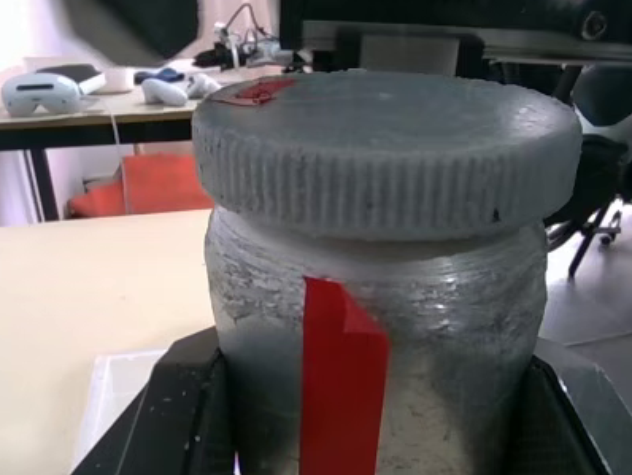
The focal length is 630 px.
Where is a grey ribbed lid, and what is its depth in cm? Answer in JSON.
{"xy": [389, 145], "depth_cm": 6.2}
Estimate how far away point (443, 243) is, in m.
0.065
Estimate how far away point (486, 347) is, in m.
0.071
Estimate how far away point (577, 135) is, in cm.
7.0
